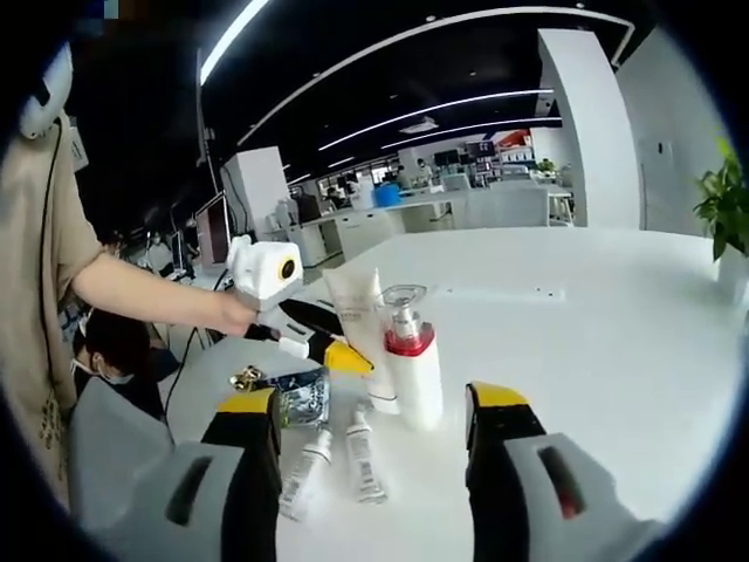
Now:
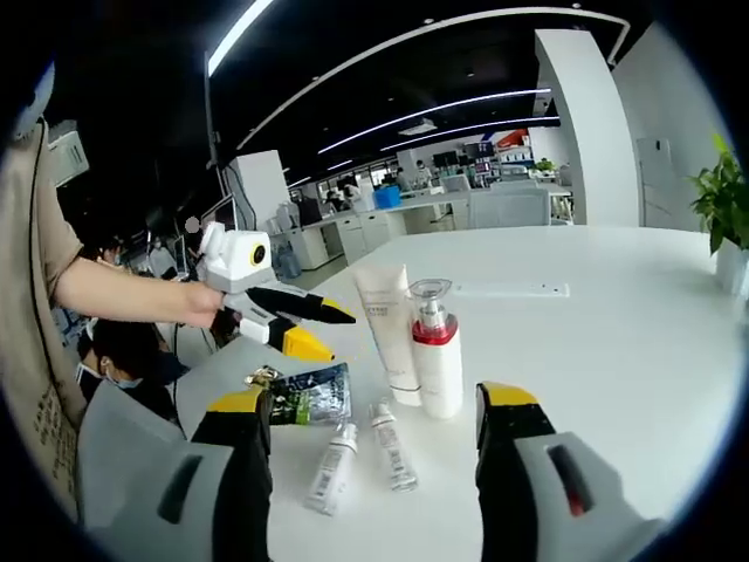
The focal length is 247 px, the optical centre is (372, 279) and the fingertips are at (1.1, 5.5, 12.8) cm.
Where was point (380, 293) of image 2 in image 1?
[353, 298]
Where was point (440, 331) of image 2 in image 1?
[413, 342]
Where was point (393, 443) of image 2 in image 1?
[365, 454]
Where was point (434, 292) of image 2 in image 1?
[407, 299]
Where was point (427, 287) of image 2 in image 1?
[400, 294]
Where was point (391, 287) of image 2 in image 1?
[363, 293]
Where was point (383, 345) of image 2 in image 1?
[358, 352]
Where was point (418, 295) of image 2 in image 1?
[389, 303]
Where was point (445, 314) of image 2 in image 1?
[419, 323]
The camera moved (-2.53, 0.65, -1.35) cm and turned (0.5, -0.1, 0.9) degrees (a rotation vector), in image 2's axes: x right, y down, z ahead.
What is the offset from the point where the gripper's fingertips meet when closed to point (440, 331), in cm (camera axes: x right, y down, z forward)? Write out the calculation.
Match in image 1: (413, 342)
Lens distortion: too large to triangulate
Depth by eye ~ 20.7 cm
Right of the camera ~ 6.0 cm
Down from the camera ~ 4.6 cm
Offset = (right, down, depth) - fingertips = (6.0, 4.6, 20.7) - (1.1, 5.5, 12.8) = (4.9, -0.9, 7.9) cm
If I closed now, would that point be between the fingertips? no
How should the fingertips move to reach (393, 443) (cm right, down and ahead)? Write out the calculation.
Match in image 1: (365, 454)
Lens distortion: too large to triangulate
Depth by eye ~ 20.7 cm
Right of the camera ~ 2.1 cm
Down from the camera ~ 16.5 cm
Offset = (right, down, depth) - fingertips = (2.1, 16.5, 20.7) - (1.1, 5.5, 12.8) = (1.0, 11.0, 7.9) cm
If I closed now, would that point be between the fingertips? no
